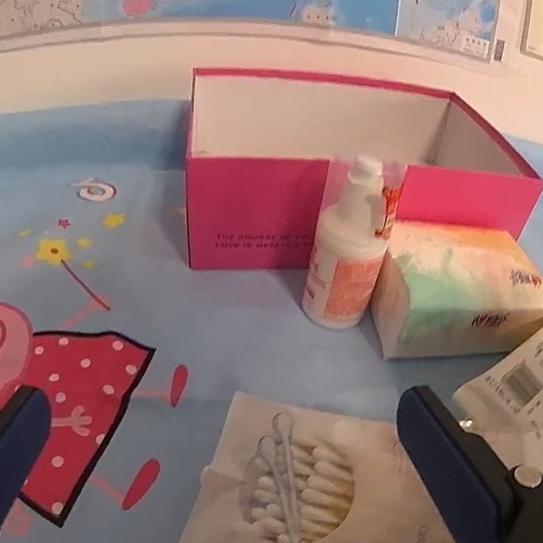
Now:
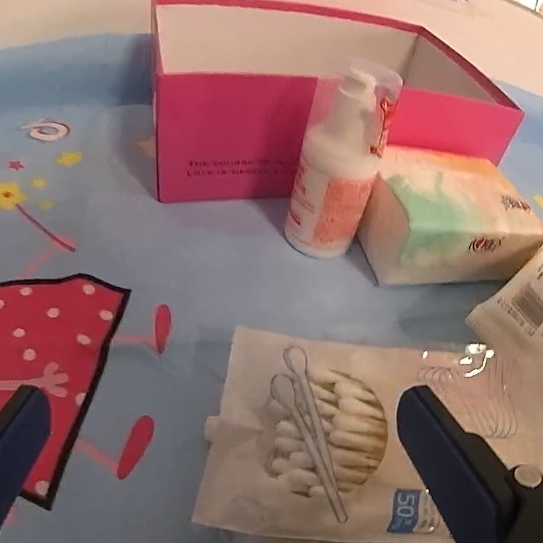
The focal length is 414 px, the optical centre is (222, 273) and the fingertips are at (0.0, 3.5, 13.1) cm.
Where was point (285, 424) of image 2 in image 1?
[265, 479]
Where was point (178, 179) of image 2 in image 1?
[206, 250]
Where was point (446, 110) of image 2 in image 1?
[461, 185]
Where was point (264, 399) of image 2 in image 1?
[250, 455]
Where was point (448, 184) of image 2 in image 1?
[456, 261]
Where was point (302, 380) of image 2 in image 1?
[285, 443]
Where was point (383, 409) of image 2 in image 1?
[353, 473]
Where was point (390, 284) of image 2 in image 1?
[393, 357]
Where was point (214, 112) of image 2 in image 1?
[239, 191]
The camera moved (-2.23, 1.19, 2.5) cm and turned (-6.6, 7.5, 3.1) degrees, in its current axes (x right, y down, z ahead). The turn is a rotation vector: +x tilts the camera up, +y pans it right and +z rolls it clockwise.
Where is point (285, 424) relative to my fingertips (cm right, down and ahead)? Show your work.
Same point in image 1: (265, 479)
Lens distortion: large, but it has little effect on this depth
With the camera's turn undone = (265, 479) rotated by (6.6, -7.5, -3.1) degrees = (219, 420)
Parallax in x = 219 − 285 = -66 px
Pixels from centre = 219 − 222 = -3 px
Depth = (focal length × move right − pixels from centre × move ahead) ÷ parallax = (414 × (-2.23) − (-3) × 2.5) ÷ (-66) = (-923.22 − (-7.5)) ÷ (-66) = -915.72 ÷ (-66) = 13.9 cm
Right of the camera ≈ 2.2 cm
Down from the camera ≈ 5.4 cm
From the fingertips = (right, down, depth) − fingertips = (2.2, 5.4, 13.9) − (0.0, 3.5, 13.1) = (2.2, 1.9, 0.8) cm
If I closed now, would that point be between the fingertips? no
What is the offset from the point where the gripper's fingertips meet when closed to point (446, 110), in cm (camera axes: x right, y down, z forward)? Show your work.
Same point in image 1: (461, 185)
Lens distortion: too large to triangulate
Depth by eye ≈ 23.8 cm
Right of the camera ≈ 15.3 cm
Down from the camera ≈ -11.2 cm
From the fingertips = (right, down, depth) − fingertips = (15.3, -11.2, 23.8) − (0.0, 3.5, 13.1) = (15.3, -14.7, 10.7) cm
If I closed now, would that point be between the fingertips? no
